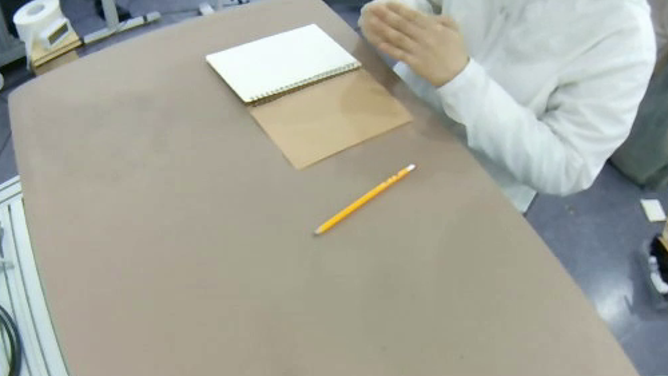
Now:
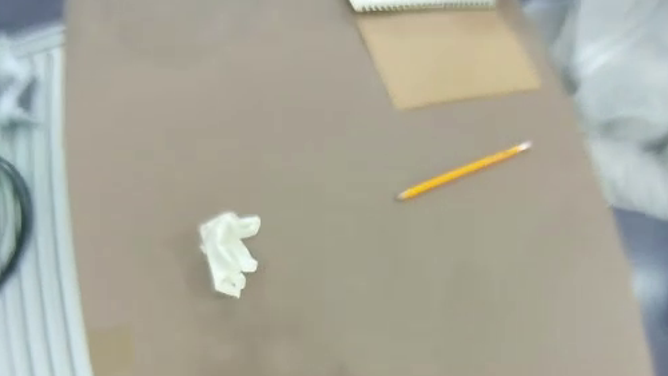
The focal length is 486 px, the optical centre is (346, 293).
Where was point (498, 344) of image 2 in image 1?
[439, 326]
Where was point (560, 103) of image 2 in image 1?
[434, 126]
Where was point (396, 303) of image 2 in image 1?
[337, 316]
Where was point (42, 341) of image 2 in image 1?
out of view
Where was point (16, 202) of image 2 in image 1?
[4, 332]
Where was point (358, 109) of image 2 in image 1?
[267, 177]
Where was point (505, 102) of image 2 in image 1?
[387, 138]
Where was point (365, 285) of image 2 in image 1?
[307, 309]
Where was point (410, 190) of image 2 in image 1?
[324, 225]
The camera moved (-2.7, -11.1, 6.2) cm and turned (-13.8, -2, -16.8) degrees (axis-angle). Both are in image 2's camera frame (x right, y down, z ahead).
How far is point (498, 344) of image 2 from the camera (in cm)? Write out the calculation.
Match in image 1: (439, 326)
Lens distortion: too large to triangulate
Depth by eye ≈ 47.4 cm
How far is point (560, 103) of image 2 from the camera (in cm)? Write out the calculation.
Match in image 1: (434, 126)
Lens distortion: too large to triangulate
Depth by eye ≈ 54.5 cm
